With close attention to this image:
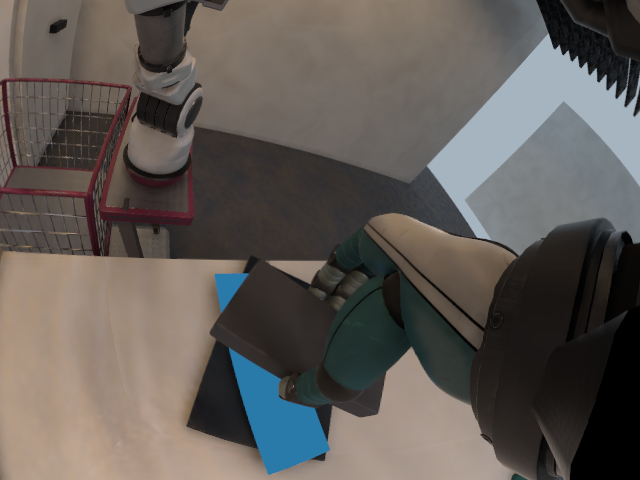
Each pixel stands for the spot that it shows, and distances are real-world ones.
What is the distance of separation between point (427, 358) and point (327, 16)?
2.394m

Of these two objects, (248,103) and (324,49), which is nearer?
(324,49)

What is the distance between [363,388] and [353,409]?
0.080 meters

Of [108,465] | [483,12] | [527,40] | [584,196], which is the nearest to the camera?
[108,465]

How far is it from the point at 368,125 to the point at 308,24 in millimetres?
1356

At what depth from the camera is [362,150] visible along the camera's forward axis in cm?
311.3

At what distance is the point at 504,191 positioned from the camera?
15.872ft

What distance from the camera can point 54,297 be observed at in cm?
29.3

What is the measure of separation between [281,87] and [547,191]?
5.234 meters

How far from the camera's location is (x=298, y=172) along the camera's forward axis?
2519 millimetres

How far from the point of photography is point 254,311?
155mm

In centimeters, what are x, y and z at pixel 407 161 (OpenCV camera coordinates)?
(121.0, -108.6, 354.8)

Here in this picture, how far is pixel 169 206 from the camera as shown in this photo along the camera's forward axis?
0.537 metres

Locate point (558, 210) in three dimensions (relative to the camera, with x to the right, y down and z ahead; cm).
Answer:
(462.9, -57.3, 387.0)

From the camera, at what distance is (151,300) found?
0.404 meters

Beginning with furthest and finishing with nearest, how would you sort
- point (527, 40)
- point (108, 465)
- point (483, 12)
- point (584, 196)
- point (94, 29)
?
1. point (584, 196)
2. point (527, 40)
3. point (483, 12)
4. point (94, 29)
5. point (108, 465)

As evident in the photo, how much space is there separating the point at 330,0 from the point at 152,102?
1.980 m

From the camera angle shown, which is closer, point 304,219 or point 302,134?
point 304,219

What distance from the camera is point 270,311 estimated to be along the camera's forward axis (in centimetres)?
16.1

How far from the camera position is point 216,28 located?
1.476 metres

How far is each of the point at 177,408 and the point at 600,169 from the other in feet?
20.822

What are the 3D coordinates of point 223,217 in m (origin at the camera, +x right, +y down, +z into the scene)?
(-0.634, -0.148, 1.719)

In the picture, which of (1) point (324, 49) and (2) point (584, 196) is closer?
(1) point (324, 49)
